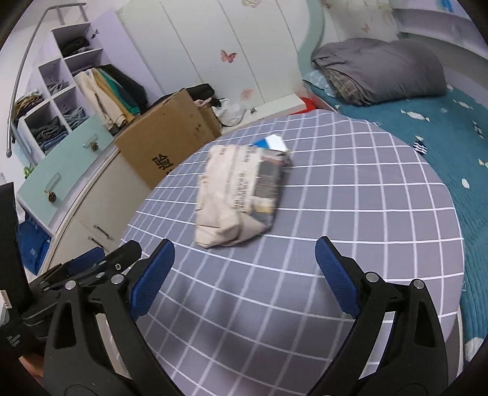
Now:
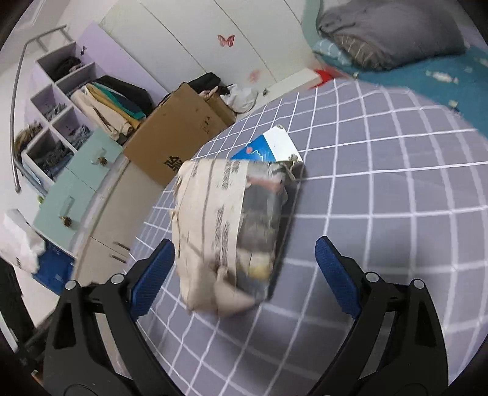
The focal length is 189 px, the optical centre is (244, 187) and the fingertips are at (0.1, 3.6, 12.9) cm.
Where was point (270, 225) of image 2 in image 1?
[273, 184]
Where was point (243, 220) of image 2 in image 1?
[256, 180]
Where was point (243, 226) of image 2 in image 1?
[257, 184]
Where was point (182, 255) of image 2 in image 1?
[206, 207]
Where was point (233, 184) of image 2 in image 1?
[251, 160]
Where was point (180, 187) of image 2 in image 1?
[209, 161]
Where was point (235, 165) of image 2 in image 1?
[254, 149]
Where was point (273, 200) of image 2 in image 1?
[277, 170]
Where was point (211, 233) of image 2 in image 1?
[234, 187]
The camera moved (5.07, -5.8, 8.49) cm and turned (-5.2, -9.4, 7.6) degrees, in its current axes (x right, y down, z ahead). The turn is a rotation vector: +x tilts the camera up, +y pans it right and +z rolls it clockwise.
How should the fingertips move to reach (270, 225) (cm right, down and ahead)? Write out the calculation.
Match in image 1: (273, 184)
Lens distortion: small
Without the rotation = (273, 184) rotated by (5.2, 9.4, -7.6) degrees = (304, 160)
Parallax in y = 160 − 225 = -65 px
Pixels from centre = 160 − 187 = -27 px
Depth = (focal length × move down − pixels from centre × move ahead) ÷ parallax = (189 × (-5.8) − (-27) × 8.49) ÷ (-65) = (-1096.2 − (-229.23)) ÷ (-65) = -866.97 ÷ (-65) = 13.3 cm
Right of the camera = (x − centre x) × depth ÷ focal length = (270 − 244) × 13.3 ÷ 189 = 1.8 cm
Down from the camera = (y − centre y) × depth ÷ focal length = (225 − 187) × 13.3 ÷ 189 = 2.7 cm
Offset = (right, down, depth) − fingertips = (1.8, 2.7, 13.3) − (0.1, 3.6, 12.9) = (1.7, -0.9, 0.4) cm
Between the fingers? maybe
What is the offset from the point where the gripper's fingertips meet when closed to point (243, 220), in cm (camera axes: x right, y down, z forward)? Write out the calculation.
Match in image 1: (256, 180)
Lens distortion: small
Without the rotation = (256, 180) rotated by (5.2, 9.4, -7.6) degrees = (286, 159)
Parallax in y = 159 − 220 = -61 px
Pixels from centre = 159 − 187 = -28 px
Depth = (focal length × move down − pixels from centre × move ahead) ÷ parallax = (189 × (-5.8) − (-28) × 8.49) ÷ (-61) = (-1096.2 − (-237.72)) ÷ (-61) = -858.48 ÷ (-61) = 14.1 cm
Right of the camera = (x − centre x) × depth ÷ focal length = (243 − 244) × 14.1 ÷ 189 = -0.1 cm
Down from the camera = (y − centre y) × depth ÷ focal length = (220 − 187) × 14.1 ÷ 189 = 2.5 cm
Offset = (right, down, depth) − fingertips = (-0.1, 2.5, 14.1) − (0.1, 3.6, 12.9) = (-0.2, -1.1, 1.2) cm
Between the fingers? maybe
